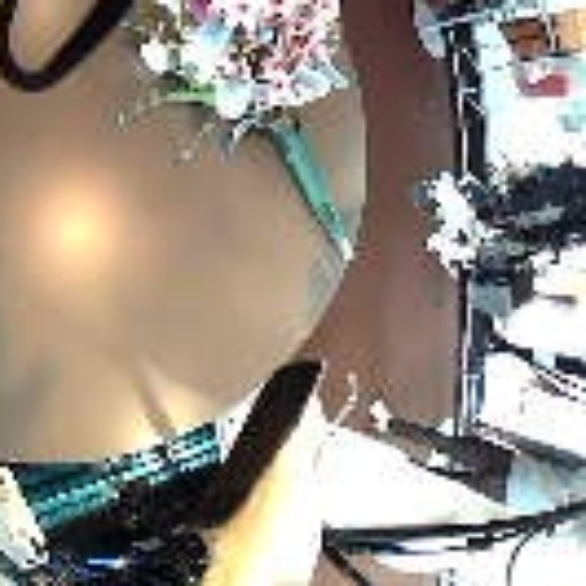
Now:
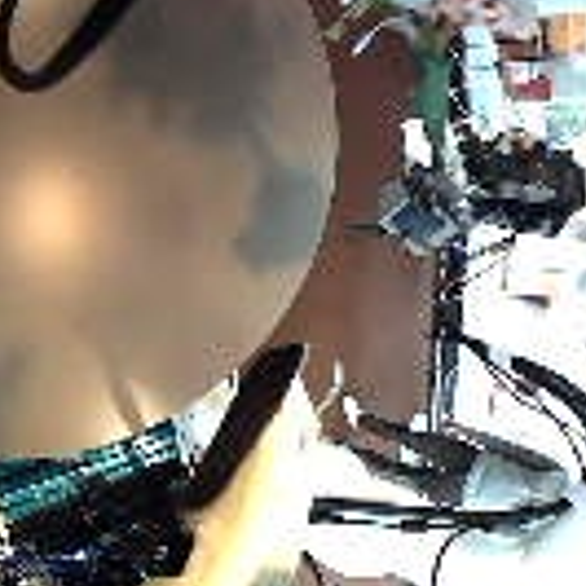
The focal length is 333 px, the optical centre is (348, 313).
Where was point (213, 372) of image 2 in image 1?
[248, 377]
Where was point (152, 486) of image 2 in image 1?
[188, 492]
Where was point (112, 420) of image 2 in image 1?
[143, 426]
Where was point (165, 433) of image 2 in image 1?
[203, 438]
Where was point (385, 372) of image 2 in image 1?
[419, 371]
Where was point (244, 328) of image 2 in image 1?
[279, 329]
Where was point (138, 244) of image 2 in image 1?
[173, 246]
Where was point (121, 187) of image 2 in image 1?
[154, 189]
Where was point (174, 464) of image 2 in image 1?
[212, 469]
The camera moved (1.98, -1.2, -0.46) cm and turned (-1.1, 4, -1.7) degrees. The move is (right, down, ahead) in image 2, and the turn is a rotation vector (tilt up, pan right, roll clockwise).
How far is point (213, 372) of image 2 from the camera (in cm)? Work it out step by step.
Same point in image 1: (248, 377)
Lens distortion: too large to triangulate
Depth ~ 47.8 cm
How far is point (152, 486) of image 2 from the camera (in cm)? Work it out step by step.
Same point in image 1: (188, 492)
Lens distortion: too large to triangulate
Depth ~ 46.6 cm
